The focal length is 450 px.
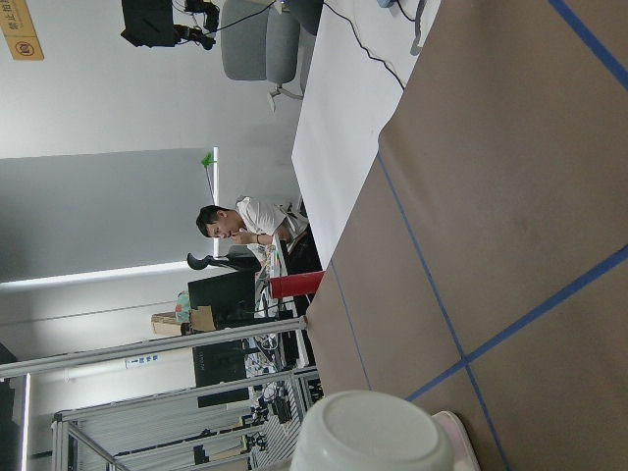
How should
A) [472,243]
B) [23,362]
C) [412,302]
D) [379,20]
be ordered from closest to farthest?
[472,243]
[412,302]
[379,20]
[23,362]

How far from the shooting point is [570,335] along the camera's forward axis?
0.460 m

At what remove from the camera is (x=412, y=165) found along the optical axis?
0.724 meters

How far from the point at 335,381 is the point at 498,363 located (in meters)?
0.744

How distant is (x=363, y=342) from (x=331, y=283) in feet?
0.710

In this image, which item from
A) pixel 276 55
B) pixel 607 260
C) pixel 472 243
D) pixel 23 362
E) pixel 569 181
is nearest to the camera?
pixel 607 260

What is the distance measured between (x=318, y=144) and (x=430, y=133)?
2.845ft

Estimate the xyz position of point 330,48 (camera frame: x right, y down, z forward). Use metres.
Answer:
(0.043, -0.533, 1.304)

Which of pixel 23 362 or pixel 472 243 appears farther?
pixel 23 362

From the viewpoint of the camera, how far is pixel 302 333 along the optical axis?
6.747ft

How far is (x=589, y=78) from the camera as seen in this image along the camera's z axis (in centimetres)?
40.8

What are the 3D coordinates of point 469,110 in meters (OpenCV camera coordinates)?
(0.196, -0.157, 0.575)

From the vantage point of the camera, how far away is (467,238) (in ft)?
1.991

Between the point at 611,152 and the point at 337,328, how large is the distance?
876mm

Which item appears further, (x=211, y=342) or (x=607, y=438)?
(x=211, y=342)

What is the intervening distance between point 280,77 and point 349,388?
6.570 feet

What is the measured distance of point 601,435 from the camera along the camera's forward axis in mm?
435

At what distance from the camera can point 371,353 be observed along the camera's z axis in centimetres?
98.2

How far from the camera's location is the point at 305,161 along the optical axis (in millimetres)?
1662

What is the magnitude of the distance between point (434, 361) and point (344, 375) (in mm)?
480

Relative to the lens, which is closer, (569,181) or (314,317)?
(569,181)

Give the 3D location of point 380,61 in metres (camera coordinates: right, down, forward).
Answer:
(0.146, -0.389, 1.021)

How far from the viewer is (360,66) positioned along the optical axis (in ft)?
3.675
